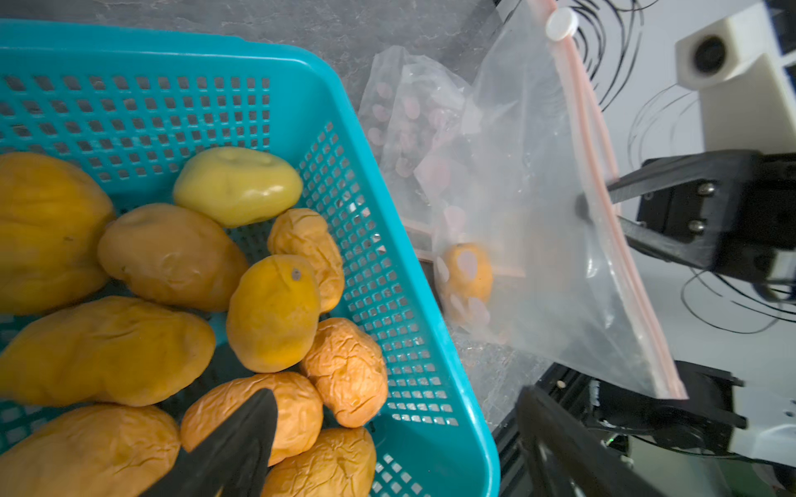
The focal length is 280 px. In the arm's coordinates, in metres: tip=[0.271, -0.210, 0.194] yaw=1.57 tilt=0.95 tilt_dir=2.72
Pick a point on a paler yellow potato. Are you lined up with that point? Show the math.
Paler yellow potato: at (114, 349)
Going straight down, the gripper lands at: (306, 384)
Offset right in the picture ≈ -0.108 m
Offset up in the picture ≈ 0.021 m
Picture right, in the arm's axes = (cos(yaw), sin(yaw)) = (cos(1.57), sin(1.57)) = (0.001, 1.000)
Picture up, in the arm's axes = (-sin(yaw), cos(yaw)) = (-1.000, 0.001)
Move = offset right * picture right + offset up * picture up = -0.108 * (0.001, 1.000) + 0.021 * (-1.000, 0.001) = (-0.021, -0.108) m
Target = tip + move = (0.271, -0.210) + (-0.021, -0.108) = (0.250, -0.318) m
Distance to move = sqrt((-0.021)^2 + (-0.108)^2) = 0.110 m
Lined up (within 0.02 m)? 0.110 >= 0.02, so no
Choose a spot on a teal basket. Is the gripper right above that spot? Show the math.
Teal basket: at (117, 100)
Going straight down, the gripper lands at: (306, 384)
Offset right in the picture ≈ -0.138 m
Offset up in the picture ≈ 0.157 m
Picture right, in the arm's axes = (cos(yaw), sin(yaw)) = (cos(1.57), sin(1.57)) = (0.001, 1.000)
Picture up, in the arm's axes = (-sin(yaw), cos(yaw)) = (-1.000, 0.001)
Move = offset right * picture right + offset up * picture up = -0.138 * (0.001, 1.000) + 0.157 * (-1.000, 0.001) = (-0.157, -0.138) m
Target = tip + move = (0.271, -0.210) + (-0.157, -0.138) = (0.114, -0.348) m
Distance to move = sqrt((-0.157)^2 + (-0.138)^2) = 0.209 m
Lined up (within 0.02 m)? 0.209 >= 0.02, so no
